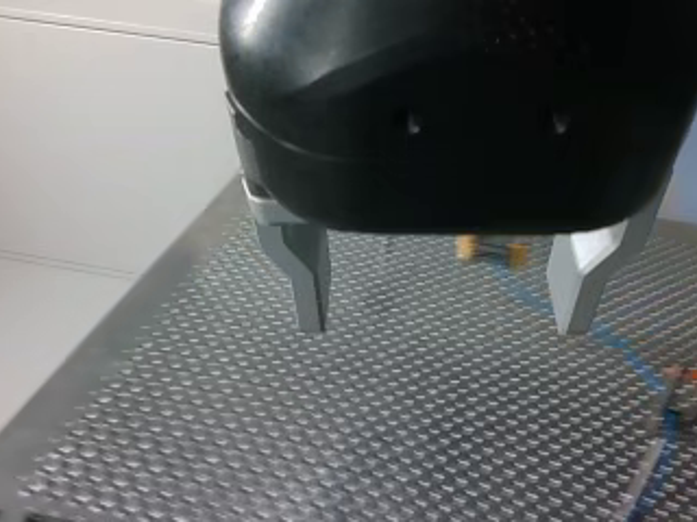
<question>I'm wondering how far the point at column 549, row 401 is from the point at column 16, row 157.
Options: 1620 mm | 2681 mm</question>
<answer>1620 mm</answer>
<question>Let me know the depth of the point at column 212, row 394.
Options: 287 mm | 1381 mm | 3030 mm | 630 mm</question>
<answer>630 mm</answer>
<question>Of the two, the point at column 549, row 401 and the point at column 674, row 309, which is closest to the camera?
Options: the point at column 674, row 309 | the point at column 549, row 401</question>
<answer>the point at column 549, row 401</answer>
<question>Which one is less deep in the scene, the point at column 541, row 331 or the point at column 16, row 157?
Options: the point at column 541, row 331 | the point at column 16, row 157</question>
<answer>the point at column 541, row 331</answer>
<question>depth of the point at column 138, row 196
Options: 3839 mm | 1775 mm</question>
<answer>1775 mm</answer>
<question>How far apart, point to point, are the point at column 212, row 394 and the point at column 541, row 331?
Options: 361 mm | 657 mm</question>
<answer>361 mm</answer>
